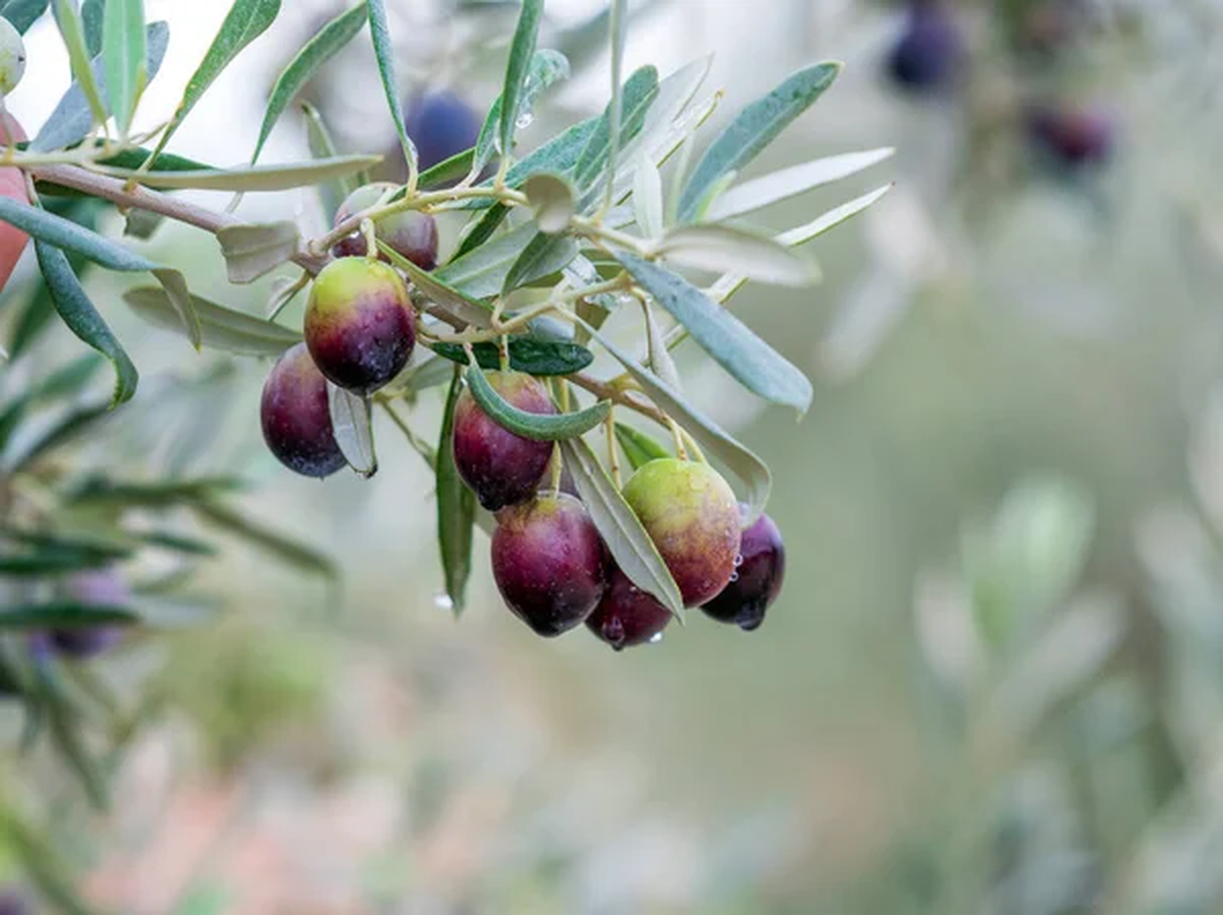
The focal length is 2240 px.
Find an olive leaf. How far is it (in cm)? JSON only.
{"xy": [453, 506], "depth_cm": 39.9}
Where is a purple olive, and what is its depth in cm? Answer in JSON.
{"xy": [687, 522], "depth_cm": 35.6}
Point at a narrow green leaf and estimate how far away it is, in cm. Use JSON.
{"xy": [253, 176], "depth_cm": 34.6}
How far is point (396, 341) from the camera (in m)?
0.349
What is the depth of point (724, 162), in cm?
36.4
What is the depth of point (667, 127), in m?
0.380
